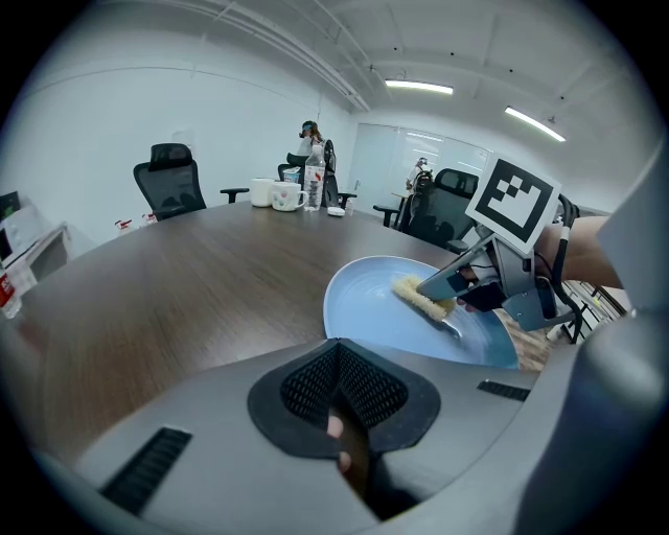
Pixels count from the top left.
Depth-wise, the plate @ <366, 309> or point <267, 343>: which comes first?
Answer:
point <267, 343>
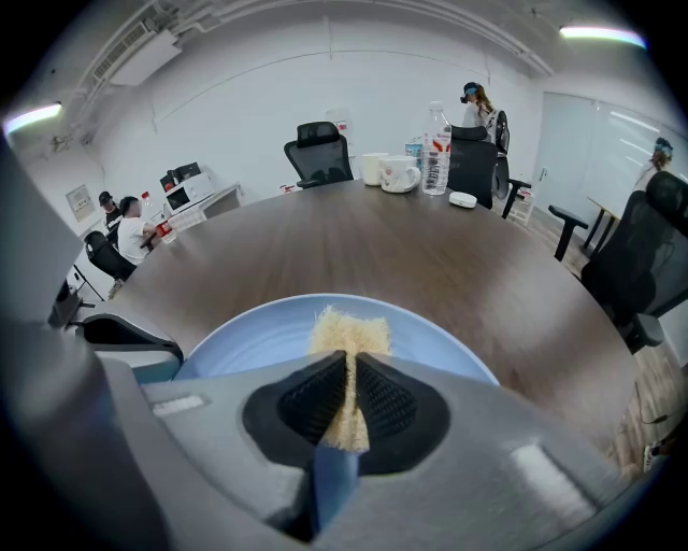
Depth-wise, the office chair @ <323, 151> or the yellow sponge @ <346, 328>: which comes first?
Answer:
yellow sponge
